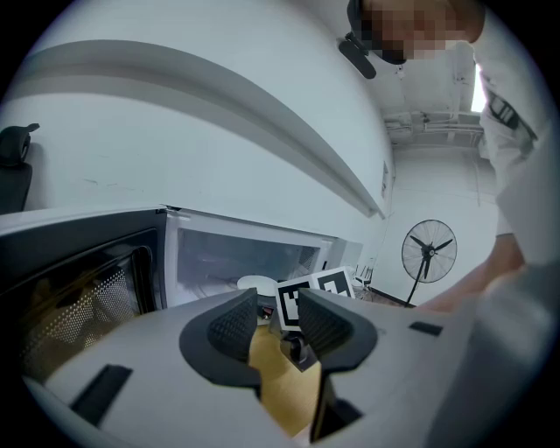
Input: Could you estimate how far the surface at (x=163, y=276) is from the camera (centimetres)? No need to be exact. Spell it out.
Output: sixteen centimetres
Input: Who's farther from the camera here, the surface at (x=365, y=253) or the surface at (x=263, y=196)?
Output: the surface at (x=365, y=253)
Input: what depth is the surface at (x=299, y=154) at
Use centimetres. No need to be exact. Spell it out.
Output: eighty-three centimetres
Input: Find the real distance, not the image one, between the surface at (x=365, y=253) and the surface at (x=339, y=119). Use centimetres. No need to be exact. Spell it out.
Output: two hundred nine centimetres
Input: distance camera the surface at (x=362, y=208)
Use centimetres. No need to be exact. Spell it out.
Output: one hundred sixty-five centimetres
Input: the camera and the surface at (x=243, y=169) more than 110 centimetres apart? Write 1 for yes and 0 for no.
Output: 0
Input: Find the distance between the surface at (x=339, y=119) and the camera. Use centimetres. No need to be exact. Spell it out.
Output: seventy-eight centimetres
